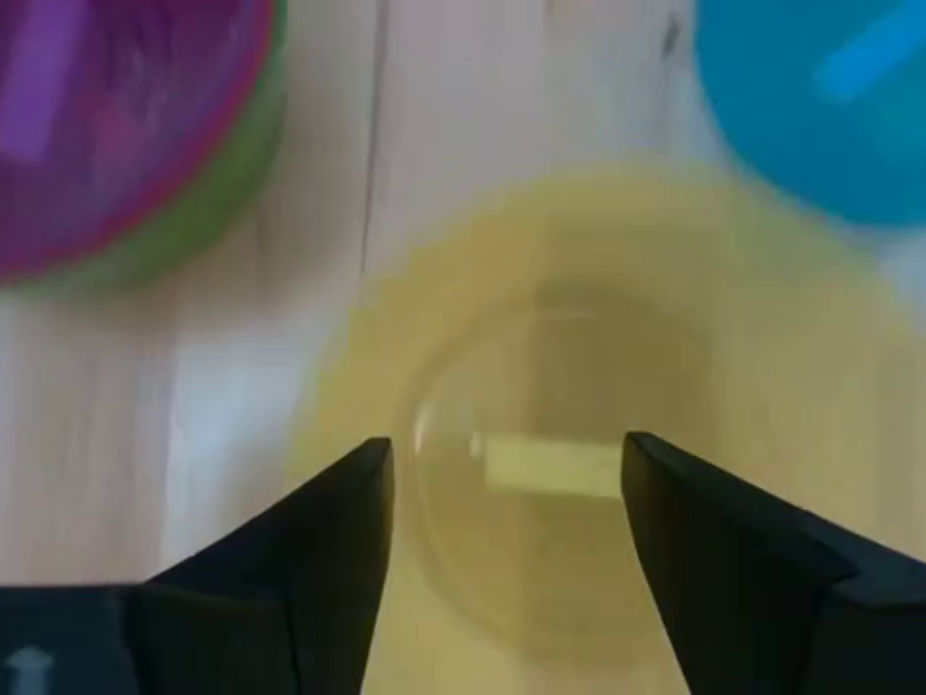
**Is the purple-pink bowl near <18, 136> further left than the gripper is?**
Yes.

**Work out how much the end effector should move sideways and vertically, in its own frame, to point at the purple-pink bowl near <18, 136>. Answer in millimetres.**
Left 103mm; up 54mm.

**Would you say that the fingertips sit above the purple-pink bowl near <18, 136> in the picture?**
No.

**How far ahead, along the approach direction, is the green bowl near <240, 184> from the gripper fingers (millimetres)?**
59mm.

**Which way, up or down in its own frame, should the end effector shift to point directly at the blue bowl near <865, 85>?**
Up.

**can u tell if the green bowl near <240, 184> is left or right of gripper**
Left.

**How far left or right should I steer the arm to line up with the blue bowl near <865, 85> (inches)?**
Right 4.0in.

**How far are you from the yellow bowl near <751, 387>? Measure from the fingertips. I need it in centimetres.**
8.2cm.

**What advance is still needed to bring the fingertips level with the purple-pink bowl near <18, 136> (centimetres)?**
4.5cm.

